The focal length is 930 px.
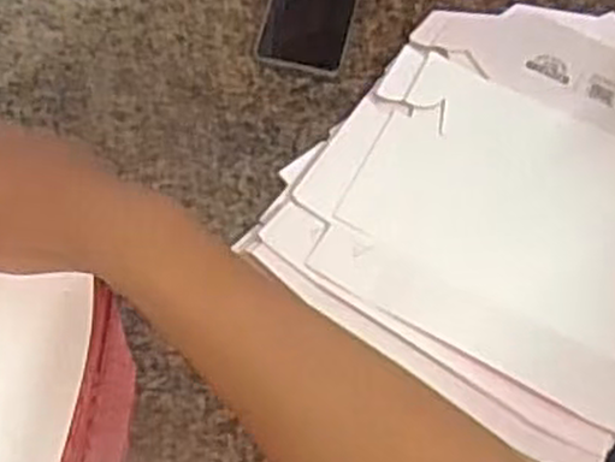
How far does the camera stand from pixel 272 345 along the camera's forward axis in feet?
1.21

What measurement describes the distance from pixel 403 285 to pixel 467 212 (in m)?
0.08

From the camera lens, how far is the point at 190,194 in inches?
29.92

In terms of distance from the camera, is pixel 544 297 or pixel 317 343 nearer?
pixel 317 343

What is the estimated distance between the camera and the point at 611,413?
0.68 meters

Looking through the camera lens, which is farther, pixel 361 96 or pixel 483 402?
pixel 361 96

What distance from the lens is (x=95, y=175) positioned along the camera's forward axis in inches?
16.29

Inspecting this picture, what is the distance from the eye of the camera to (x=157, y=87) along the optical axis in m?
0.80

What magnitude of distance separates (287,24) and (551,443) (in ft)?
1.37

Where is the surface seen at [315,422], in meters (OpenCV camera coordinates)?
(0.003, 0.072, 0.358)

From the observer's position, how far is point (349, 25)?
83.2 cm

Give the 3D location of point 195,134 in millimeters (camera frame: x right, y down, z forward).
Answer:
(-95, -82, 784)

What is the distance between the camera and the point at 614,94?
2.602ft

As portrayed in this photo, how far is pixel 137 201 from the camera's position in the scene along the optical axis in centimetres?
40.4

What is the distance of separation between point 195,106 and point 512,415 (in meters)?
0.36

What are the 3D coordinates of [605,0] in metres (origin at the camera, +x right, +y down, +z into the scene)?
(0.276, -0.214, 0.871)

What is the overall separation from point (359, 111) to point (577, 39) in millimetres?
207

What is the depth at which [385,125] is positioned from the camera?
0.77m

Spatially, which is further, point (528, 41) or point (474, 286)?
point (528, 41)

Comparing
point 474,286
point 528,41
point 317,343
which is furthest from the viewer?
point 528,41

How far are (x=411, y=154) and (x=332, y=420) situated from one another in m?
0.44

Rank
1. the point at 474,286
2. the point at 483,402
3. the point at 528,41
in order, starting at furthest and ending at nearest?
the point at 528,41 > the point at 474,286 > the point at 483,402

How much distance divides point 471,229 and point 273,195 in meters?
0.16
